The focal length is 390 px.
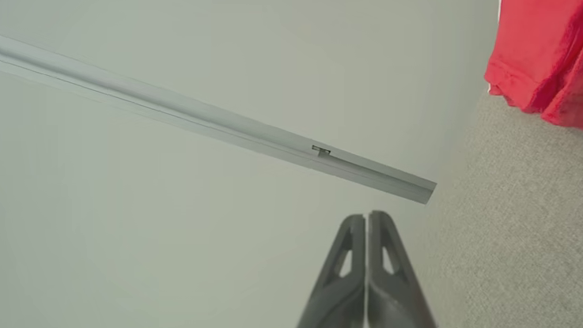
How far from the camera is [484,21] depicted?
0.624 meters

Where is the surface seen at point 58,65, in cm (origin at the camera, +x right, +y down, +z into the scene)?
(-38.9, -16.6, 74.1)

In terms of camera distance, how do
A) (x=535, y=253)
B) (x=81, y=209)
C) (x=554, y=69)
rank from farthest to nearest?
(x=81, y=209) > (x=535, y=253) > (x=554, y=69)

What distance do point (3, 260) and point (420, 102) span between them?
93.3cm

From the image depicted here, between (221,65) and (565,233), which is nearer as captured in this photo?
(565,233)

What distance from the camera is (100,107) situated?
30.29 inches

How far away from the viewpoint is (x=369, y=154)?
0.738 metres

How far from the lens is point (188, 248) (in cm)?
86.6

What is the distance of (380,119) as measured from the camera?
27.94 inches

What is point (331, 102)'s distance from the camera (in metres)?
0.711

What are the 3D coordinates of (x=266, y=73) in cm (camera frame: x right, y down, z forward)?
(-4.2, -15.5, 70.8)

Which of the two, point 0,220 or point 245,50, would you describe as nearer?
point 245,50

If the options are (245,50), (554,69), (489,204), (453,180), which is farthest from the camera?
(245,50)

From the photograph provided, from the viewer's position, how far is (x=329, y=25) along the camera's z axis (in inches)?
26.09

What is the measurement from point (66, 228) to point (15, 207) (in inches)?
4.00

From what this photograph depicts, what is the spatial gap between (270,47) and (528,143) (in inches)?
19.99

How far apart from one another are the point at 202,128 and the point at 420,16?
0.435 metres

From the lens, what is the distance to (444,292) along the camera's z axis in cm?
30.8

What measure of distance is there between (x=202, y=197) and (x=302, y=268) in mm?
258

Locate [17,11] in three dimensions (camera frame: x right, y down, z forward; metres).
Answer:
(-0.440, -0.246, 0.718)

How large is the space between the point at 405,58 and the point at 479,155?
1.200 ft

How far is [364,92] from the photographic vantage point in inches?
27.40
